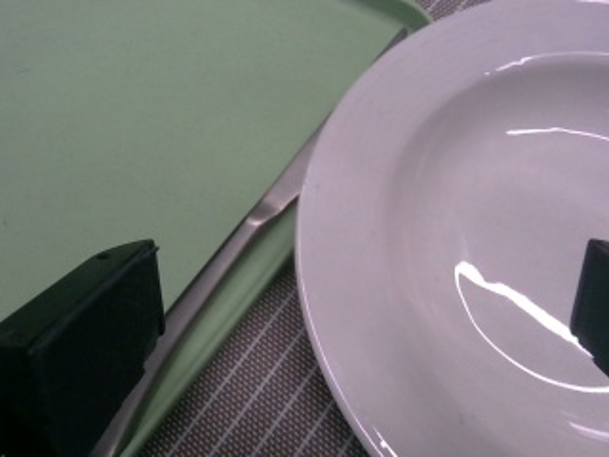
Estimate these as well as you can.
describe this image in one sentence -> Wrist-cam view of a shiny pale plate beside a green tray, with a metal knife lying along the tray's edge and dark gripper fingers at both sides.
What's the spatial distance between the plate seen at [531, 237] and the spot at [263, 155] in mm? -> 122
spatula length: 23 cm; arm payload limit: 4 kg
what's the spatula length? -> 23 cm
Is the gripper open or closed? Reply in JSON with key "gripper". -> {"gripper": "open"}
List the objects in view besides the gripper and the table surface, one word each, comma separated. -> plate, knife, tray
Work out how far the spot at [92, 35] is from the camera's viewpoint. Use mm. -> 241
